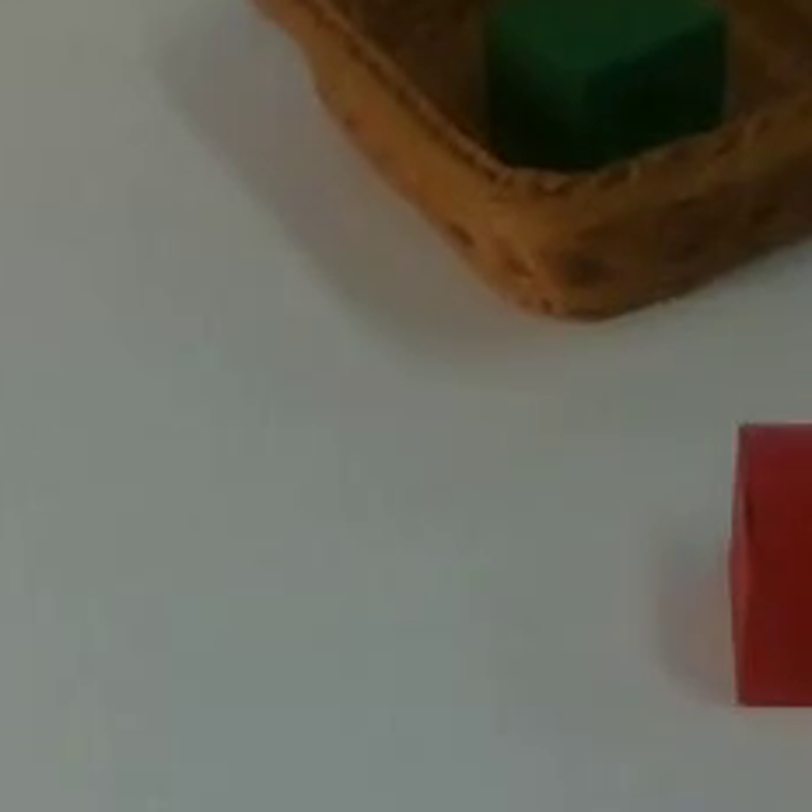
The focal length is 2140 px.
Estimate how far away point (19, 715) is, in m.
0.52
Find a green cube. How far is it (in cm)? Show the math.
Position in the image: (603, 57)
Opposite edges: (488, 61), (726, 61)
Span in the image = 726 − 488 = 238 px
True span ≈ 6.6 cm
Distance = focal length × true span / span in the image = 2140 × 6.6 / 238 = 59.3 cm
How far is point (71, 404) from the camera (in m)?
0.59
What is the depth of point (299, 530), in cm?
55.6
